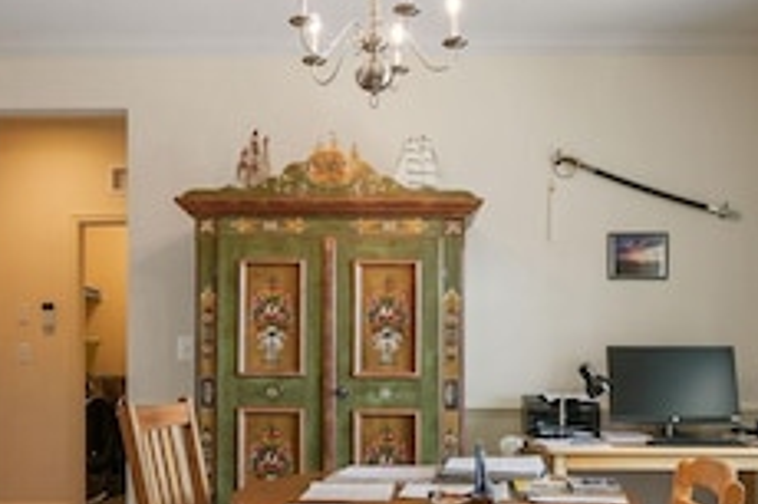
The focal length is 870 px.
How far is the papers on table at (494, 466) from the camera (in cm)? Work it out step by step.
Endpoints: (438, 470), (546, 468)
Actual size: about 33.3 cm
Apparent size = sqrt((546 - 438)^2 + (470 - 468)^2) = 108 px
Distance from the camera = focal length * actual size / apparent size = 870 * 33.3 / 108 = 268.2 cm
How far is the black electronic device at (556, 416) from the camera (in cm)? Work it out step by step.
Endpoints: (522, 416), (602, 416)
Actual size: about 39.0 cm
Apparent size = 602 - 522 = 80 px
Distance from the camera = focal length * actual size / apparent size = 870 * 39.0 / 80 = 424.1 cm
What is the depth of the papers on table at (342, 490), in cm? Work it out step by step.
Endpoints: (303, 492), (395, 491)
Actual size: about 25.6 cm
Apparent size = sqrt((395 - 303)^2 + (492 - 491)^2) = 92 px
Distance from the camera = focal length * actual size / apparent size = 870 * 25.6 / 92 = 242.1 cm
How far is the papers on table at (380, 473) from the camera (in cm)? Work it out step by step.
Endpoints: (328, 475), (436, 475)
Actual size: about 33.1 cm
Apparent size = 436 - 328 = 108 px
Distance from the camera = focal length * actual size / apparent size = 870 * 33.1 / 108 = 266.6 cm
